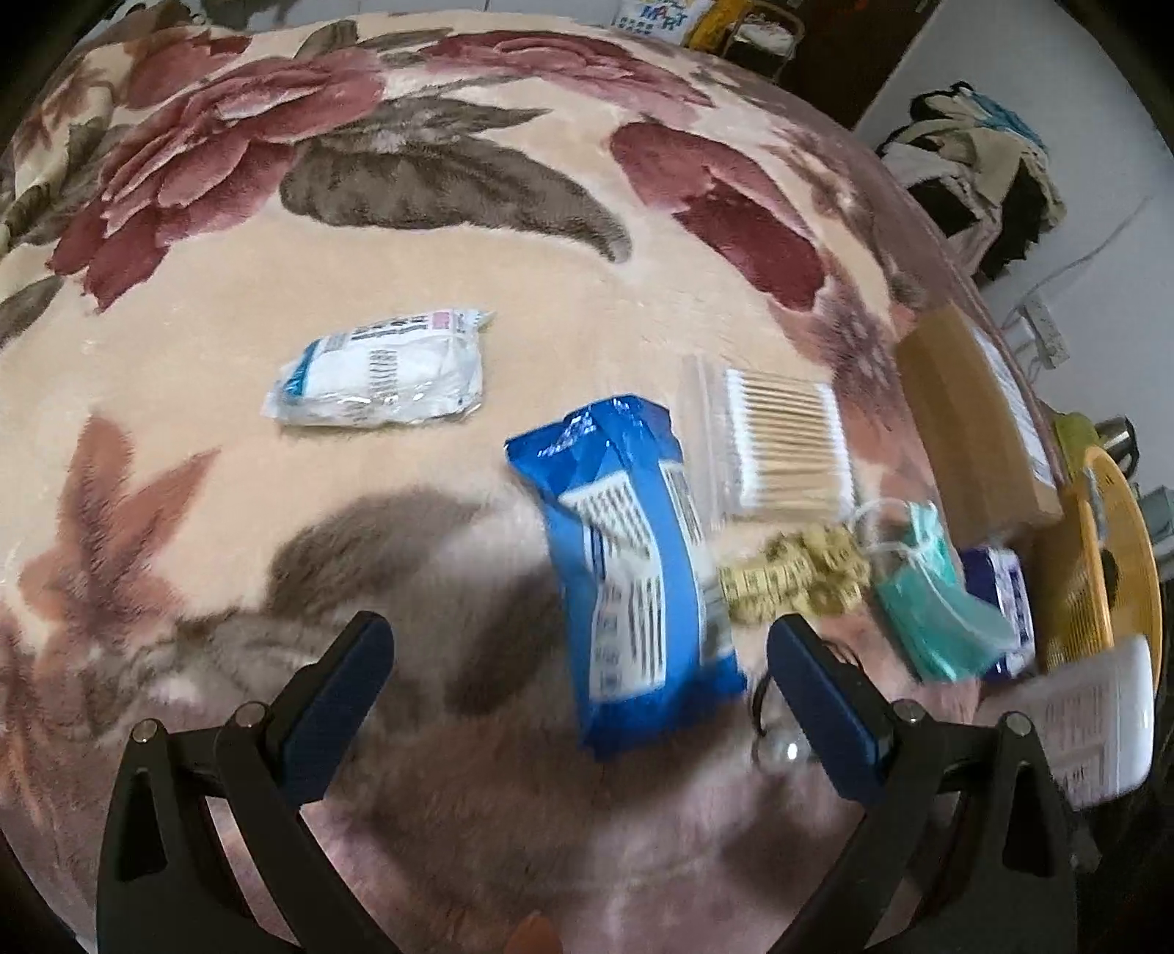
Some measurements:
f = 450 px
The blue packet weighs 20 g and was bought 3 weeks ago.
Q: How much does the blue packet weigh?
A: 20 g
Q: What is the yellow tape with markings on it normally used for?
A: It is used to measure lengths, such as on fabric or the body.
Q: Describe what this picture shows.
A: A two-jawed gripper is held over a floral blanket with a blue packet, a white packet, cotton swabs, a yellow measuring tape and other small items on it.
Q: Planning a pinch grasp on the blue wipes pack seen at (638, 557): how wide is it? Answer in cm. Roughly is fine.
A: About 5 cm.
Q: For the log: distance between the blue wipes pack seen at (638, 557) and the white gauze packet seen at (378, 378)? Answer in cm. Roughly is fine.
A: About 12 cm.
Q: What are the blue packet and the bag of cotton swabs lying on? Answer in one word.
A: Blanket
